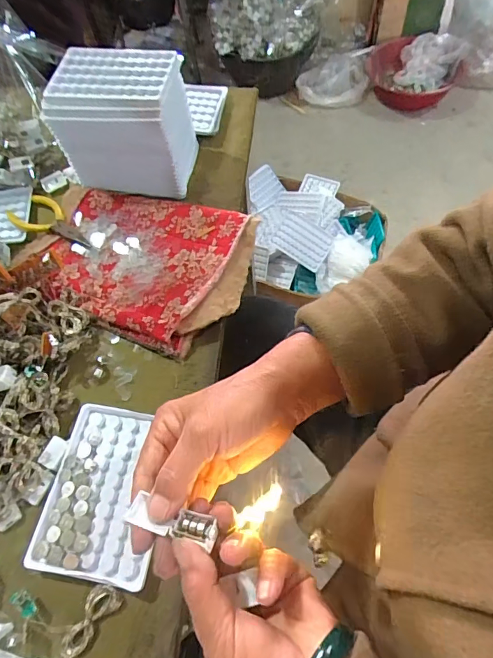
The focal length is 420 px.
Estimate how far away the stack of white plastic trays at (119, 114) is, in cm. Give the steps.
Edges: (43, 121), (192, 122)
Real size ≈ 16.6 cm
Apparent size = √((192 − 43)² + (122 − 121)²) = 149 px
Depth = focal length × real size / apparent size = 420 × 16.6 / 149 = 46.8 cm
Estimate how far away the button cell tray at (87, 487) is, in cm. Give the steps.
Edges: (120, 408), (82, 580)
Real size ≈ 14.2 cm
Apparent size = √((120 − 82)² + (580 − 408)²) = 176 px
Depth = focal length × real size / apparent size = 420 × 14.2 / 176 = 33.9 cm
